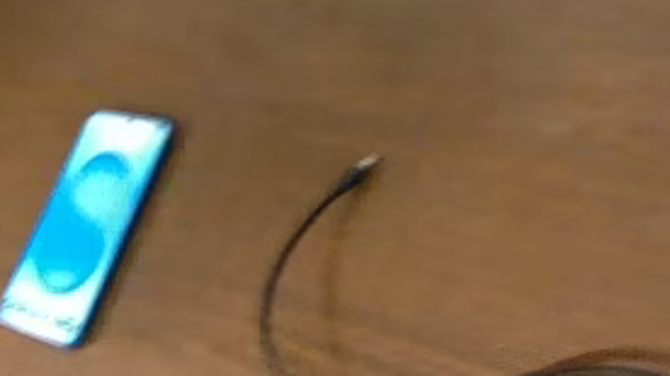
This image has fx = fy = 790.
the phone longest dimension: 0.16 meters
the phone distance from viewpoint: 0.50 meters
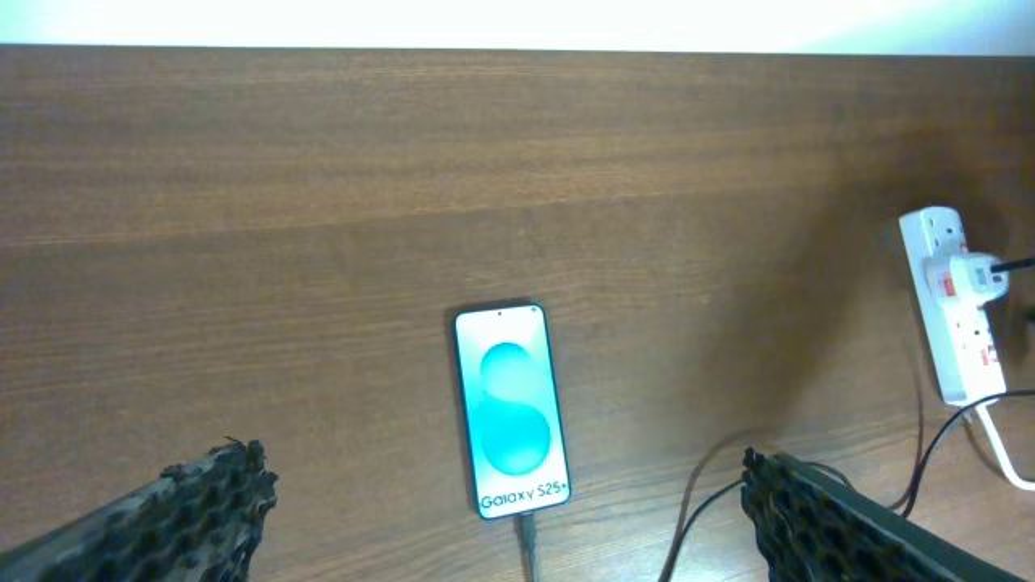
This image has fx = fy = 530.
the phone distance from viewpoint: 0.41 meters
